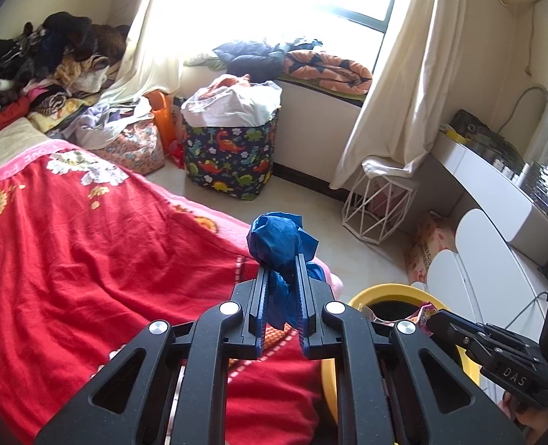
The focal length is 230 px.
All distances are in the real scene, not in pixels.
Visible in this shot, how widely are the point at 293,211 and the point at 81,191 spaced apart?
112.3 cm

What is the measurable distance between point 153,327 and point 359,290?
105.0cm

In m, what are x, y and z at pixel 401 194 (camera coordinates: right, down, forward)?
(0.708, -0.147, 1.127)

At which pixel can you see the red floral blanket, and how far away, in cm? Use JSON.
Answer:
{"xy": [93, 253], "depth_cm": 22.4}

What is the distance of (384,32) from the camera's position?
1.258 m

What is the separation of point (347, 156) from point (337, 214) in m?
0.386

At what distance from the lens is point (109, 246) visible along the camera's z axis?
9.84 inches

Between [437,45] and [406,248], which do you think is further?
[406,248]

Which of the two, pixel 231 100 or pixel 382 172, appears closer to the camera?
pixel 231 100

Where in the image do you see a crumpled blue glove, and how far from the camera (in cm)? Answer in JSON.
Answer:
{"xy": [277, 240], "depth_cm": 11.4}

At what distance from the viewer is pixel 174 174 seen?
1318mm

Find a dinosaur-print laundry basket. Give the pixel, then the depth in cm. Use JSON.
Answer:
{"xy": [231, 156], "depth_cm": 107.6}

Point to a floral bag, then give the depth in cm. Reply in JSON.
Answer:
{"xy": [137, 148], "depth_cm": 107.3}

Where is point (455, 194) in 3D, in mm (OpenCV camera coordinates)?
(1181, -167, 1148)

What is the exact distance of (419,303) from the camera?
0.307 meters

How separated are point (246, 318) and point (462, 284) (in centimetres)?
78.5

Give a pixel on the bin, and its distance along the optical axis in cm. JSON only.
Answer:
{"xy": [387, 292], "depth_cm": 30.4}

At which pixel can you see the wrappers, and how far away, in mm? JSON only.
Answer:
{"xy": [424, 309], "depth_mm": 154}

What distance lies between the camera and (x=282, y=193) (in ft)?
4.663

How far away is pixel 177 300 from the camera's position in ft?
0.802

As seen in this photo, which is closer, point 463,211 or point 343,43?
point 463,211

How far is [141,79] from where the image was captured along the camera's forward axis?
112.6 centimetres

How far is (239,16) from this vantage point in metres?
1.227
